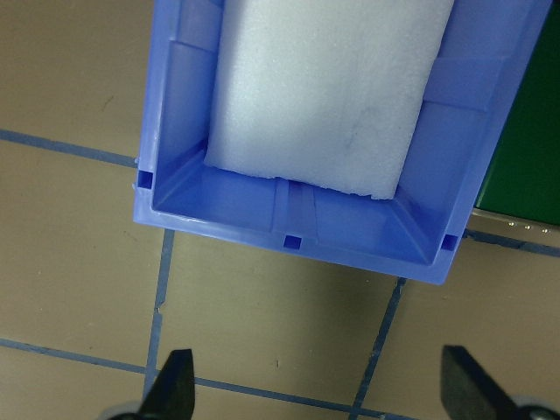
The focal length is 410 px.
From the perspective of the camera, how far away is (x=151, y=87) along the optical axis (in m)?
0.22

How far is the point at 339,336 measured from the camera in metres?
0.43

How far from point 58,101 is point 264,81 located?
18.7 cm

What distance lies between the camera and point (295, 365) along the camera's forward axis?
17.32 inches

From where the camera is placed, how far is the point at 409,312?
0.42 metres

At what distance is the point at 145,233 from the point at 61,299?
0.12m

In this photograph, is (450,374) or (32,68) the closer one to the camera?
(450,374)

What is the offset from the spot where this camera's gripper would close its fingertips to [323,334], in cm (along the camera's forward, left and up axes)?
(26.6, -3.1, -7.2)

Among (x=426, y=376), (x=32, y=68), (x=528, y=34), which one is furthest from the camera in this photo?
(x=426, y=376)

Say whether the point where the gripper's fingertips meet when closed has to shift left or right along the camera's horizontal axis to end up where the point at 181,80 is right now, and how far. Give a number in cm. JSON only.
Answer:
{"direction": "left", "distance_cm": 7.3}

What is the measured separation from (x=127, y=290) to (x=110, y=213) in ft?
0.27

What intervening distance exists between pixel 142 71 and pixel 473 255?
34.9 centimetres

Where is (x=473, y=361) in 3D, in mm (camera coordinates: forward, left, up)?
(131, -62, -48)

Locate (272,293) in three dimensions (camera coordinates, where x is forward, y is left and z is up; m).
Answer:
(0.412, 0.010, -0.083)

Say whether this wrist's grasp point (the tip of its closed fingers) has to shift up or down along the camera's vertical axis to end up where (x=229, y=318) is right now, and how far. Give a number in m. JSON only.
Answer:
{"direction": "down", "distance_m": 0.054}

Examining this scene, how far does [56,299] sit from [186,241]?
0.15 m

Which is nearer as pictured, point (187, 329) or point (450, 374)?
point (450, 374)

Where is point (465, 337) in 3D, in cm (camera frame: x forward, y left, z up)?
(42.5, -19.1, -13.2)

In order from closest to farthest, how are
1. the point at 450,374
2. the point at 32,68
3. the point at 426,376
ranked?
the point at 450,374, the point at 32,68, the point at 426,376

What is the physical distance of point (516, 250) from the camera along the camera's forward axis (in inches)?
15.42

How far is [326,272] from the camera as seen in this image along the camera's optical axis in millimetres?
404

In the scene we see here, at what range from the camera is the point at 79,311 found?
423 mm

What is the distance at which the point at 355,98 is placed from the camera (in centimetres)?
31.8

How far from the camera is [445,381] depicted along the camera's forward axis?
14.2 centimetres

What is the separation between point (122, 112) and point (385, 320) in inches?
12.74

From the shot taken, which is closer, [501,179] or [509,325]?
[501,179]

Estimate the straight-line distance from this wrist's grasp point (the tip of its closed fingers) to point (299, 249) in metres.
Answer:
0.10
